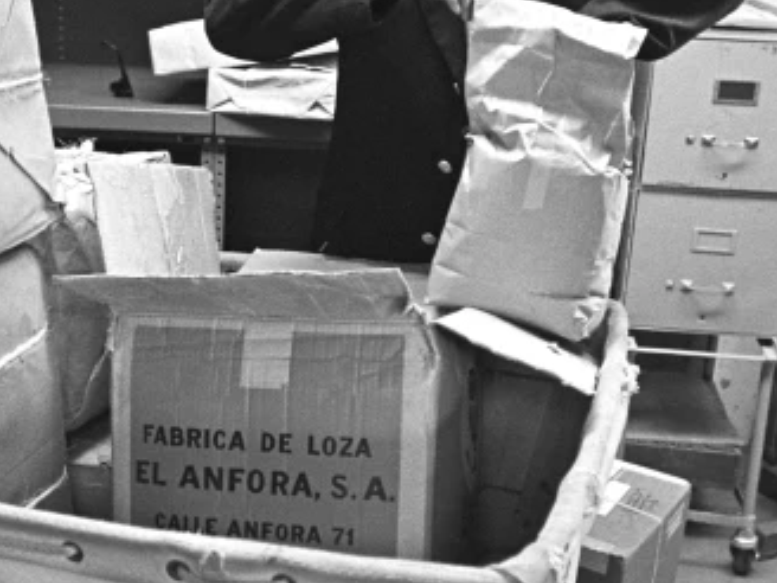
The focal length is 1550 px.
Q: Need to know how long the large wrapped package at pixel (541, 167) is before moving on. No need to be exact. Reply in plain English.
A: The true length of the large wrapped package at pixel (541, 167), not its pixel size, is 0.4 meters.
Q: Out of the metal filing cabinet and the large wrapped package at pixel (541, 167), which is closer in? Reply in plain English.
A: Checking the metal filing cabinet against the large wrapped package at pixel (541, 167), the one with less depth is the large wrapped package.
